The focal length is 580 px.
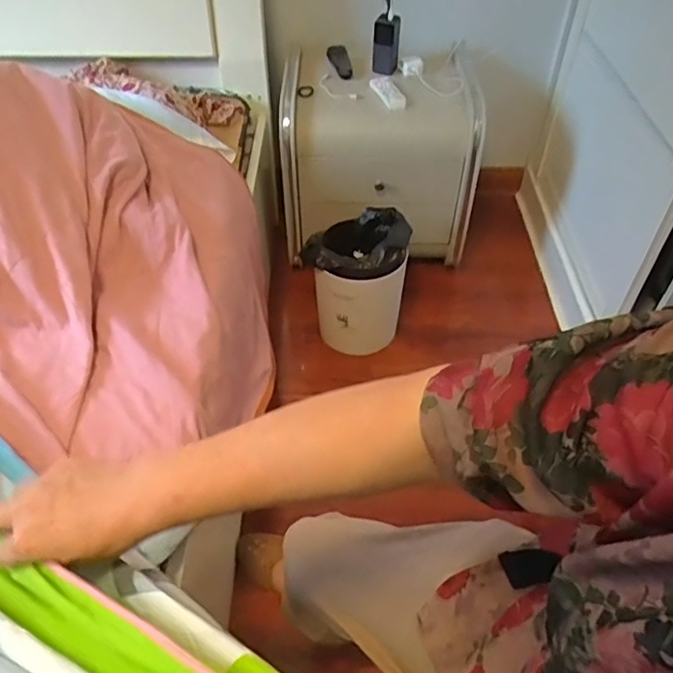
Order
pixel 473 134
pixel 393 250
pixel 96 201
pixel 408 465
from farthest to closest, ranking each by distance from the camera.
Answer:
pixel 473 134
pixel 393 250
pixel 96 201
pixel 408 465

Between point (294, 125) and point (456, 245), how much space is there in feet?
1.853

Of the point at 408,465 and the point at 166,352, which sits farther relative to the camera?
the point at 166,352

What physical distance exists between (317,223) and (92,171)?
64.5 cm

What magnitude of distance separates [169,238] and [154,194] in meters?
0.123

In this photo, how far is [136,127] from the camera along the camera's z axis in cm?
120.8

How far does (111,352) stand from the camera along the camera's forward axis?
881 millimetres

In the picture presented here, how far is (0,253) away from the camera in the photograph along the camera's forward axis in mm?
881

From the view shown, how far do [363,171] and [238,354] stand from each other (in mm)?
687

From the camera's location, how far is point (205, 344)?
90.2cm

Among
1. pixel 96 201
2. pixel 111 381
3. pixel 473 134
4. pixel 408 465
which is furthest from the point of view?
pixel 473 134

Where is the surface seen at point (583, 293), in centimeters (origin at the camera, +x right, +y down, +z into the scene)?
(65.6, -11.3, 154.2)

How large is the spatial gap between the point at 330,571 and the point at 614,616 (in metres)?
0.401

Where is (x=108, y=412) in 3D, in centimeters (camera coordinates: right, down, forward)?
(-32.1, 10.7, 81.9)

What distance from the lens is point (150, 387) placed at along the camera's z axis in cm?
84.3

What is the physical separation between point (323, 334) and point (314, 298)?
0.323 ft

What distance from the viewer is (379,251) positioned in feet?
4.320

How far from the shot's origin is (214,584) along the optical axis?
3.295 ft

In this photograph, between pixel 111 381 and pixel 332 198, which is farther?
pixel 332 198

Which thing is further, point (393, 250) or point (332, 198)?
point (332, 198)

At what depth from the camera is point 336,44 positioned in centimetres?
159.7

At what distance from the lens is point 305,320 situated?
57.12 inches

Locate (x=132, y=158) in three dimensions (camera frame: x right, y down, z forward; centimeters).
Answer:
(-37.8, -32.8, 107.4)
